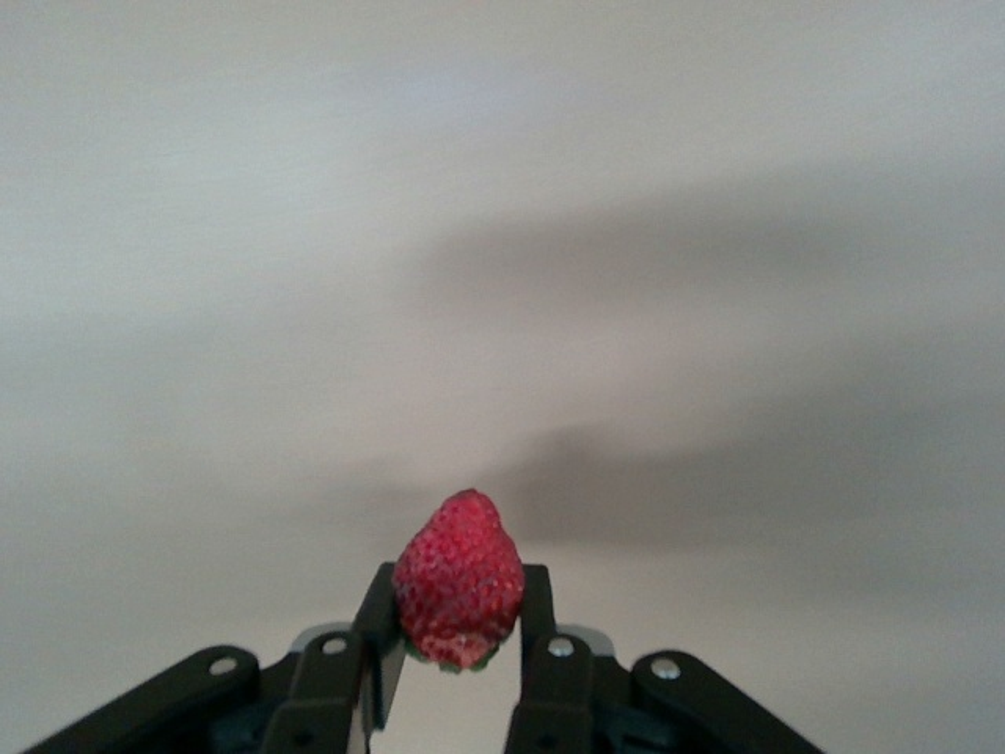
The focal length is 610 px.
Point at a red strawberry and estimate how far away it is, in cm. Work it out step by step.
Location: (459, 572)
Edges: (412, 643), (505, 533)
Apparent size = sqrt((505 - 412)^2 + (643 - 533)^2) = 144 px
Real size ≈ 3.1 cm
Distance = focal length * real size / apparent size = 610 * 3.1 / 144 = 13.1 cm
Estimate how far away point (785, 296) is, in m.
0.18
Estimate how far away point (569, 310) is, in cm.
19.1
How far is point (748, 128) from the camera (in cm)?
17.4
